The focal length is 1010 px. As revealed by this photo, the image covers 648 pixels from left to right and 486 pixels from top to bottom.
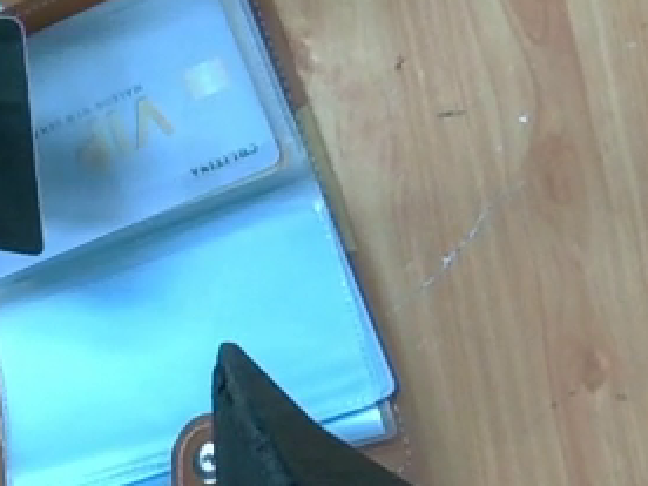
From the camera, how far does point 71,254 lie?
0.854ft

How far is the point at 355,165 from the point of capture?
270 mm

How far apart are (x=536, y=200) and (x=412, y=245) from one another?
3.2 cm

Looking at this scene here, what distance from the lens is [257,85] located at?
0.260m

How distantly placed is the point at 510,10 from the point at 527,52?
12 millimetres

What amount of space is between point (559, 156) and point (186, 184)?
9.2 centimetres

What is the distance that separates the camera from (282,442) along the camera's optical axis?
0.105 meters

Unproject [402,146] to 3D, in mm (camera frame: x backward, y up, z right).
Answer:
(-270, 25, 19)

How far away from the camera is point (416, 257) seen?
0.267 metres

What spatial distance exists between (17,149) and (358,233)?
0.096 metres

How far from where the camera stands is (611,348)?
261mm

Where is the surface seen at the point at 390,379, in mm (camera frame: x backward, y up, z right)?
(-239, -31, 14)

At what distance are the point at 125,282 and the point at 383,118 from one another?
0.260 feet

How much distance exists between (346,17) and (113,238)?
0.085 m

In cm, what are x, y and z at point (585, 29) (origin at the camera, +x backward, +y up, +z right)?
(-26.9, 5.3, 6.3)

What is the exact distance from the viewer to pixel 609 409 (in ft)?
0.851

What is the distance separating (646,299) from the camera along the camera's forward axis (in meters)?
0.261

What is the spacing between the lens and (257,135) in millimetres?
258
